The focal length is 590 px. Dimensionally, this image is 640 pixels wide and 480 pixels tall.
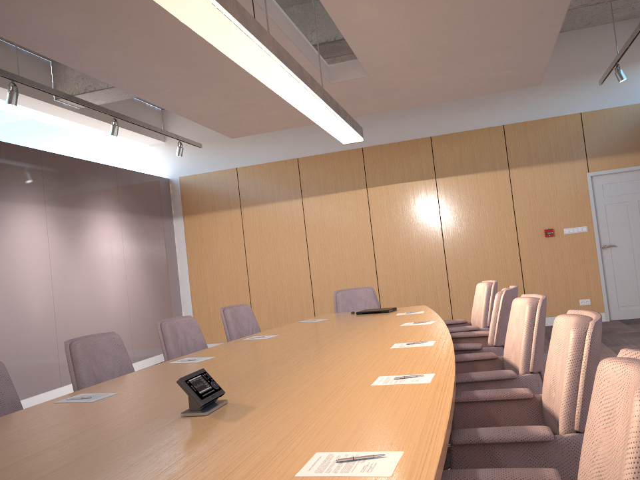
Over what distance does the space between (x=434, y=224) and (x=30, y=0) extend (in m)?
6.57

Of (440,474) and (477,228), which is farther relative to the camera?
(477,228)

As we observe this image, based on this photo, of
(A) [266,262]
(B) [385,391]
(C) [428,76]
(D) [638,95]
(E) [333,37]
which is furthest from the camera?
(A) [266,262]

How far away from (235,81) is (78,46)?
61.8 inches

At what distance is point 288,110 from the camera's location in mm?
6930

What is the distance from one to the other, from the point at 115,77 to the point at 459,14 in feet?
9.84

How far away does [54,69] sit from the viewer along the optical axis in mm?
7683

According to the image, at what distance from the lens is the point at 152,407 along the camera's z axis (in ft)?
7.71

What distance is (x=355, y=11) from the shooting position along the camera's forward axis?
440 cm

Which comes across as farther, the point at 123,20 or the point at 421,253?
the point at 421,253

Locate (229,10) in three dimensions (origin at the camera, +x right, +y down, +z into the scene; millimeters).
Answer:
(-414, -1048, 2702)

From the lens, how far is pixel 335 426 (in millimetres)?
1780

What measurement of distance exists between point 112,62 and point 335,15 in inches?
74.5

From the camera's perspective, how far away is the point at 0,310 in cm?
643

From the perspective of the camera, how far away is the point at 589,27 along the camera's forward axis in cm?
855

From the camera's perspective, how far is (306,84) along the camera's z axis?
389 cm

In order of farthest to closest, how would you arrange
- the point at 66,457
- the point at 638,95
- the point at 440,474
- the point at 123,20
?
the point at 638,95 → the point at 123,20 → the point at 66,457 → the point at 440,474

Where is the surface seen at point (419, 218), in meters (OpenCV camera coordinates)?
(1.55, -0.33, 9.14)

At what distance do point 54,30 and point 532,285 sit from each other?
23.2 ft

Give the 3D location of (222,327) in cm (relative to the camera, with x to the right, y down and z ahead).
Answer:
(-165, 148, 1000)

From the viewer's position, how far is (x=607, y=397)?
54.5 inches

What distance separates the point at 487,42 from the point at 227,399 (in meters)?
4.31

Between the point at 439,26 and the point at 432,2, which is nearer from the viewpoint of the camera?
the point at 432,2
